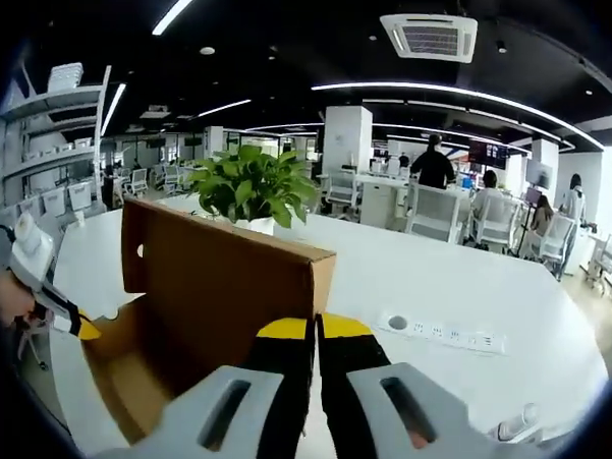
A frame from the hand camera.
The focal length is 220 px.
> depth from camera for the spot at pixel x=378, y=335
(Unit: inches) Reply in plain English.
Seen from the camera, the spot at pixel x=378, y=335 lies at a depth of 13.8 in.
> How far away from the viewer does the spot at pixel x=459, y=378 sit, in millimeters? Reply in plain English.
In camera coordinates, the spot at pixel x=459, y=378 has a depth of 218 mm.
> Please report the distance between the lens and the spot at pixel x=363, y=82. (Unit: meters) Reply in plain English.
The camera sees the spot at pixel x=363, y=82 at a depth of 3.301 m.
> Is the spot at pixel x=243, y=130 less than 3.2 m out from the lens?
No
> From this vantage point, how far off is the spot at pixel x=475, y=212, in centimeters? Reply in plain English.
The distance from the camera to the spot at pixel x=475, y=212 is 198.9 cm.
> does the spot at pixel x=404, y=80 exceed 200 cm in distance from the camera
Yes
